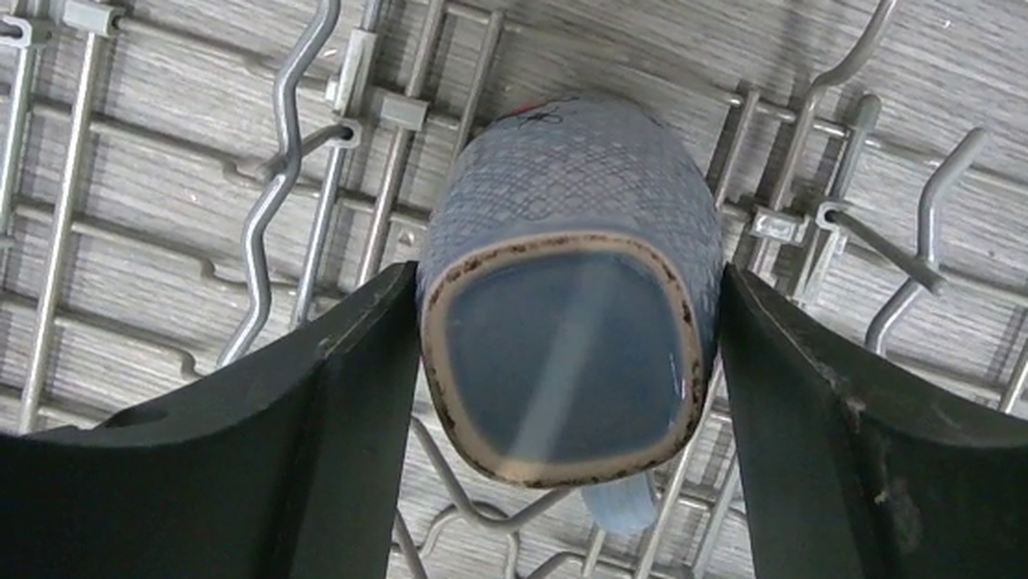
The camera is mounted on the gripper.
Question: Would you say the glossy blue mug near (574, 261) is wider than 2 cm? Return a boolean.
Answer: true

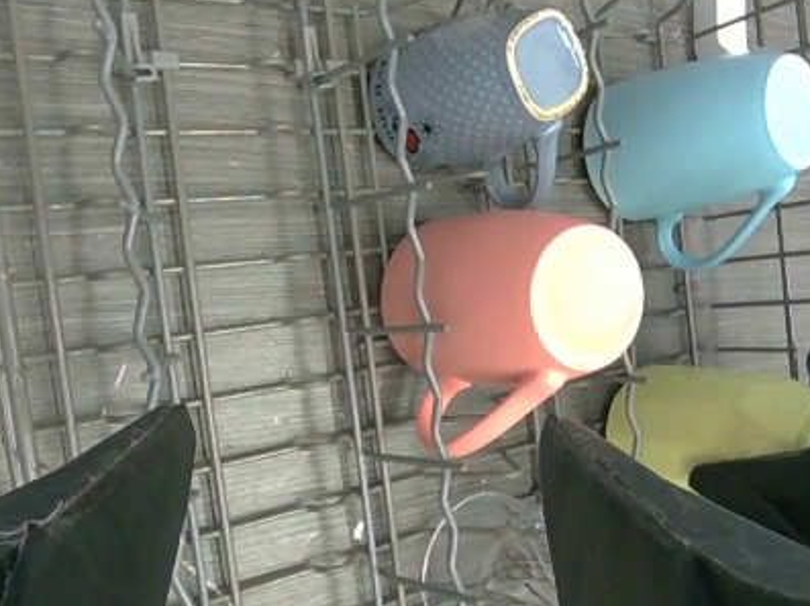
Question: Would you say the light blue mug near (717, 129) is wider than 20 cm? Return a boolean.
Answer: false

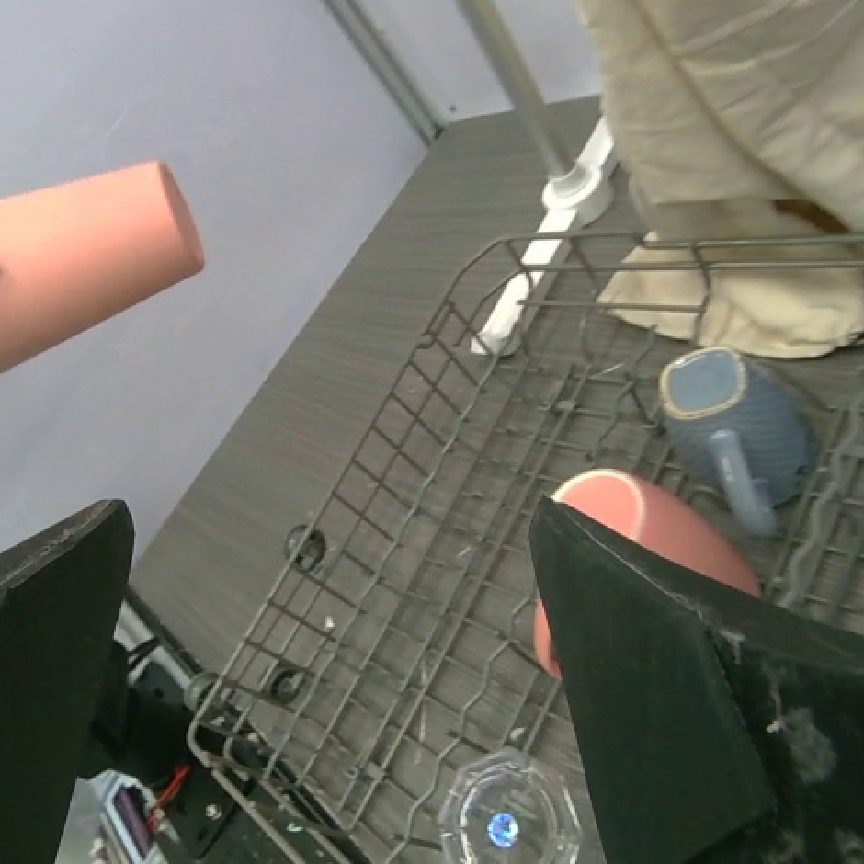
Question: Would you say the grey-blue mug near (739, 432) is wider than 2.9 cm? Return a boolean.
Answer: true

